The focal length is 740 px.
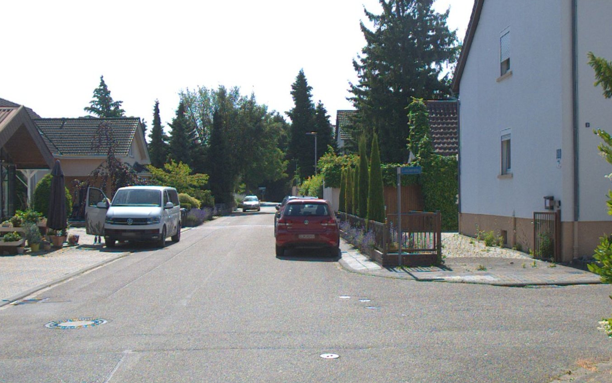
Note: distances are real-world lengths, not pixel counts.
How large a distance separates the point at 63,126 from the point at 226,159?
1917 centimetres

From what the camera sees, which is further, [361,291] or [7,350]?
[361,291]

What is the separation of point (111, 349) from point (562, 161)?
1229 cm

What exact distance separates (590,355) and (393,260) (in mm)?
9442

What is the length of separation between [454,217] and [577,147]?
14.8 m

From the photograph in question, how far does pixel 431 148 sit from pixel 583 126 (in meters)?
14.9

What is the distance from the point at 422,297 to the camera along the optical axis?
37.6 ft

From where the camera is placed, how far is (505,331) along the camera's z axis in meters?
8.51

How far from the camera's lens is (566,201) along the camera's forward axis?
54.8 ft

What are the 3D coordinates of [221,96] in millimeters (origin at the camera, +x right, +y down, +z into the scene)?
(-7712, -8287, 67484)

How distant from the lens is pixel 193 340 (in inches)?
321

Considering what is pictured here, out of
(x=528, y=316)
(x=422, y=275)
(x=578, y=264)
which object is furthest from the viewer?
(x=578, y=264)

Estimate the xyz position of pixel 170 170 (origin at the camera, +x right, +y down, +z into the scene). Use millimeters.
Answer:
(-9350, -1406, 50906)

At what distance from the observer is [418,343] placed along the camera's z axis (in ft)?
25.3

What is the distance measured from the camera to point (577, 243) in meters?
16.7

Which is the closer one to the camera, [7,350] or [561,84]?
[7,350]

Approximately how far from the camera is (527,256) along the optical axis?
17.9m

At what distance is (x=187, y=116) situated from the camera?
6917cm

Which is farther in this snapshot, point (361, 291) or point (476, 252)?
point (476, 252)

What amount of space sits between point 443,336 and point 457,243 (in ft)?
46.9

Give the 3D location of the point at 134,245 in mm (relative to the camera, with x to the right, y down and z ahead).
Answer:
(-5787, 1747, 24879)

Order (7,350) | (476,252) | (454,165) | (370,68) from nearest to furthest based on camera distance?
1. (7,350)
2. (476,252)
3. (454,165)
4. (370,68)

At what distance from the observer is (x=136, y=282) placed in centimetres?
1439
